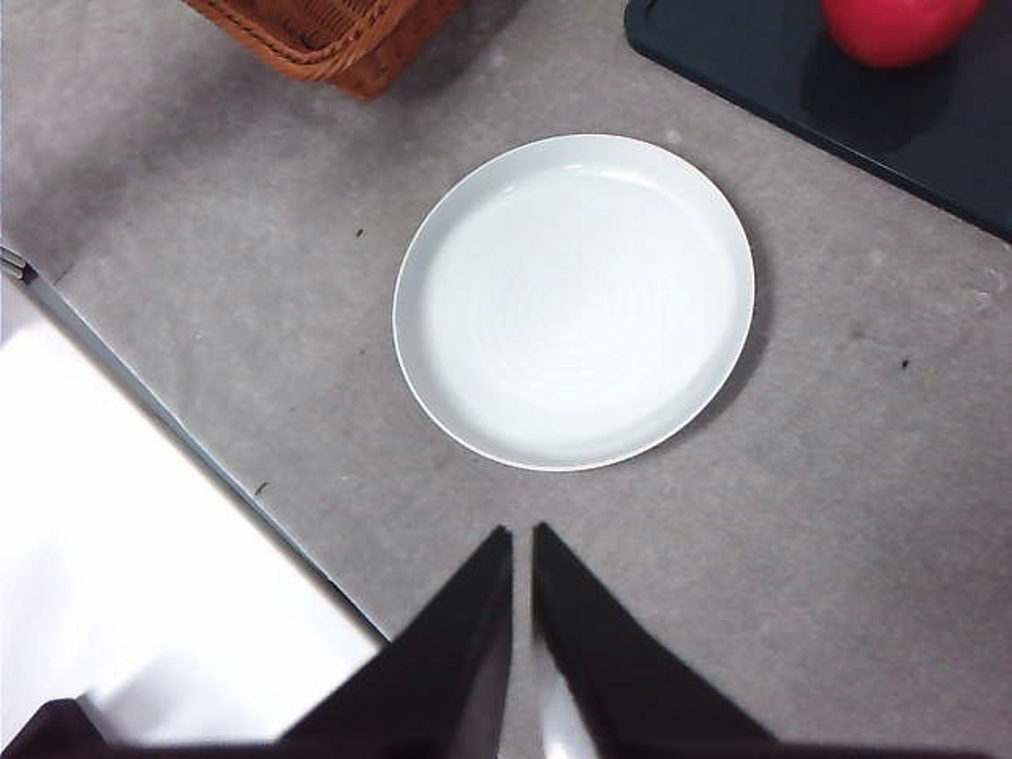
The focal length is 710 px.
The tomato and the tray differ in depth, and the closer of them is the tomato.
In reality, the plate is 186 mm wide.
The camera sees the plate at a depth of 375 mm.
